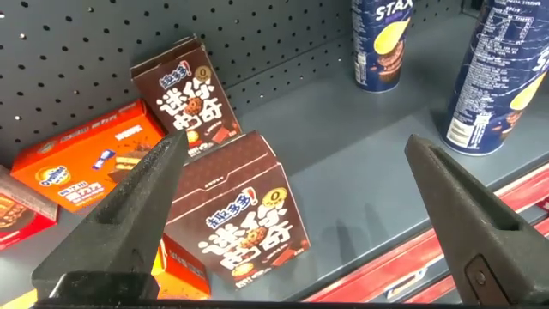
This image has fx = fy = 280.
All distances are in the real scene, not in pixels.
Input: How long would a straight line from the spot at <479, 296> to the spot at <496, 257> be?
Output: 0.5 inches.
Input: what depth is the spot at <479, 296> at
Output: 3.0 inches.
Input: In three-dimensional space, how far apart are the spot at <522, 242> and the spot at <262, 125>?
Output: 15.4 inches.
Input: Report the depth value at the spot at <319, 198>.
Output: 13.5 inches.
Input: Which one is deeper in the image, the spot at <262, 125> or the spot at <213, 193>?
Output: The spot at <262, 125>.
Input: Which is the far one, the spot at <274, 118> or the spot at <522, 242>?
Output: The spot at <274, 118>.
